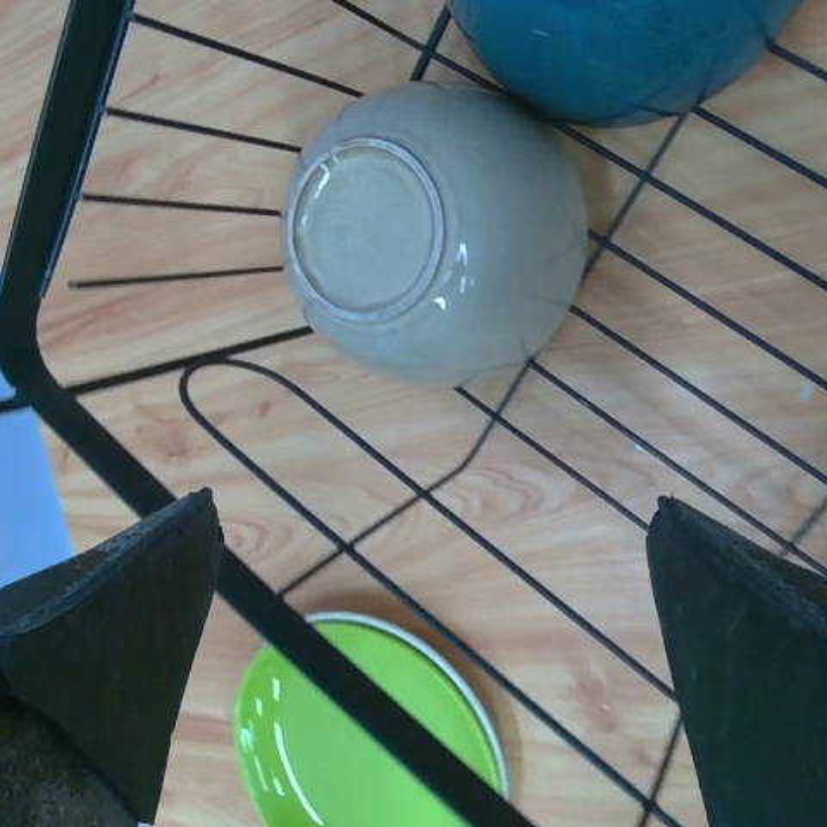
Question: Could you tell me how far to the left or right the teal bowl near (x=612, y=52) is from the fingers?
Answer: Right by 5.0 cm.

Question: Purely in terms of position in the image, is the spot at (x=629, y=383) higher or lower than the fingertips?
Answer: Higher.

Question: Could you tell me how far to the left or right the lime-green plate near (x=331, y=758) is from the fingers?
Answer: Left by 5.7 cm.

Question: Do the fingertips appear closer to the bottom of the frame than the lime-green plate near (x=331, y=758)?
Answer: No.

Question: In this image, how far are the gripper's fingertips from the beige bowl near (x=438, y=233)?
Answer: 10.9 cm.

